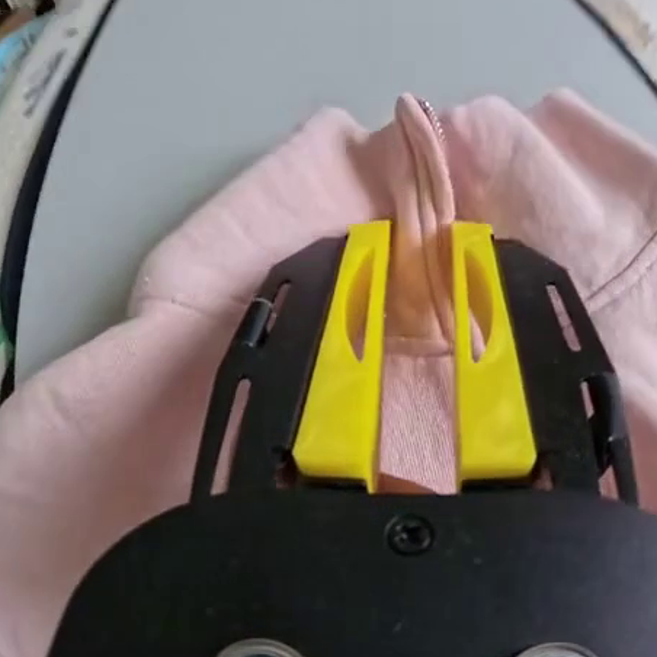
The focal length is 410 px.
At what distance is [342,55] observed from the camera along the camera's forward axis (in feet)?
0.856

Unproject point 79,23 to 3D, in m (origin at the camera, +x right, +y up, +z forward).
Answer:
(-0.310, 0.308, 0.337)

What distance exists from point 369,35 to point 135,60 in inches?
8.03

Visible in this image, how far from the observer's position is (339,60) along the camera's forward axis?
10.25 inches

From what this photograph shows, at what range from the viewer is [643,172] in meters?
0.164

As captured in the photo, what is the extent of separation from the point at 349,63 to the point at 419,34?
0.235 feet

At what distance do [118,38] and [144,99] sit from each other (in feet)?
0.369

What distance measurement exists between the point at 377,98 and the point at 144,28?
0.247m

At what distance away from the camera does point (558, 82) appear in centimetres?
24.0

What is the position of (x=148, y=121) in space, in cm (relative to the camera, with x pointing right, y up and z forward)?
(-13.6, 13.7, 25.7)

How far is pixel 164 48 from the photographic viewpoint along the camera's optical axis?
0.924 ft

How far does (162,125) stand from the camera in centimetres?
25.4

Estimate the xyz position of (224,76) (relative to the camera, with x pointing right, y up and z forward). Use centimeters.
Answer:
(-8.7, 18.0, 26.4)

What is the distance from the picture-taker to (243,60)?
26.8 cm

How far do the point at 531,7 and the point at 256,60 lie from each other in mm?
273

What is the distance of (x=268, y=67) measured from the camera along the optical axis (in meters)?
0.263

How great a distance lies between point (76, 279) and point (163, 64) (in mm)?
187

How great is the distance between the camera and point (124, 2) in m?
0.317
